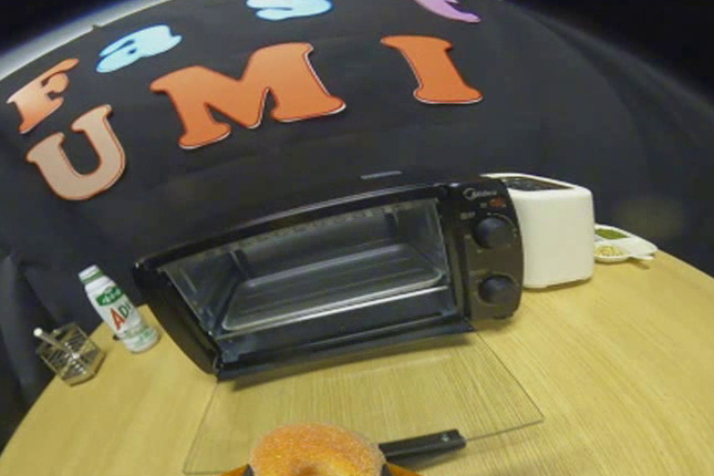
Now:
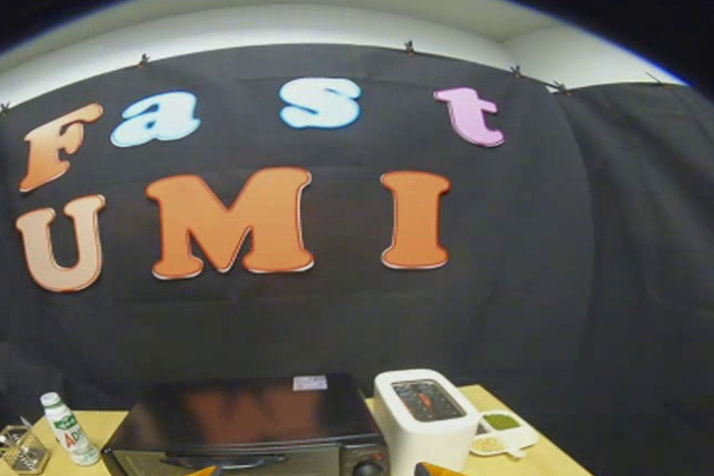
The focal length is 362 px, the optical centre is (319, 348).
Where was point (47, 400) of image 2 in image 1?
[84, 274]
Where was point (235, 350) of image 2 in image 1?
[294, 186]
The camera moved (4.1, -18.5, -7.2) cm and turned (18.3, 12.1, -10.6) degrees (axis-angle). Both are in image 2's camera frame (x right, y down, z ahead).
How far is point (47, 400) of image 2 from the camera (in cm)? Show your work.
Match in image 1: (84, 274)
Lens distortion: too large to triangulate
Estimated depth ≈ 52.0 cm
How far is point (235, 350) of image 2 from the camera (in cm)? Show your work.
Match in image 1: (294, 186)
Lens distortion: too large to triangulate
Estimated depth ≈ 84.8 cm
